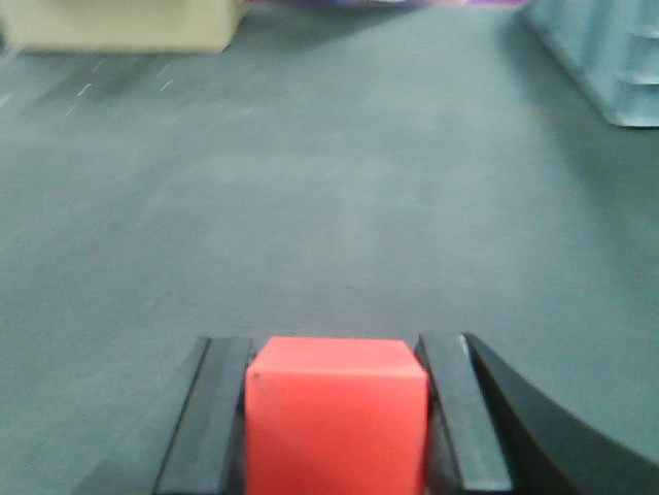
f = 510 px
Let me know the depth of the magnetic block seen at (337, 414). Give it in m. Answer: 0.091 m from the camera.
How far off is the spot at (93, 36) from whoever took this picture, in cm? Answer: Approximately 101.6 cm.
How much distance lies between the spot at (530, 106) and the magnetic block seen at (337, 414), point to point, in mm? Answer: roughly 784 mm
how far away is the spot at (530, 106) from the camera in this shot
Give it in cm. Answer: About 77.9 cm.
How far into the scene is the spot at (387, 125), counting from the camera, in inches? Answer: About 29.8 in from the camera.
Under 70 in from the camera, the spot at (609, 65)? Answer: Yep
